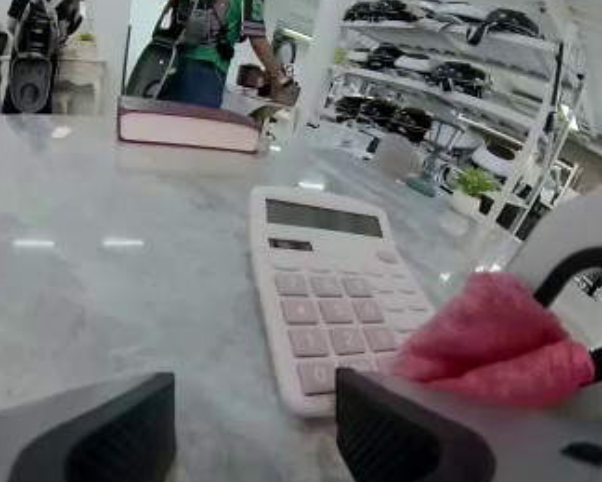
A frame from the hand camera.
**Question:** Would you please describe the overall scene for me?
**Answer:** A gripper is positioned over a glossy grey, marbled tabletop holding a pale calculator, a closed book with a dark red cover and a bunched pink cloth. Behind the table, a person in a green top stands near the top of the view. White shelves filled with dark equipment and a small potted plant can be seen on the right.

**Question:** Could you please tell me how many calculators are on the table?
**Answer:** One calculator.

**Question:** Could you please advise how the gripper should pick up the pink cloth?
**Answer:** Pinch a raised fold of the cloth gently and lift it straight up, so that it doesn't drag the calculator beside it.

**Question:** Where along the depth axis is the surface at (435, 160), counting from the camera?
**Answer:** 62.1 cm

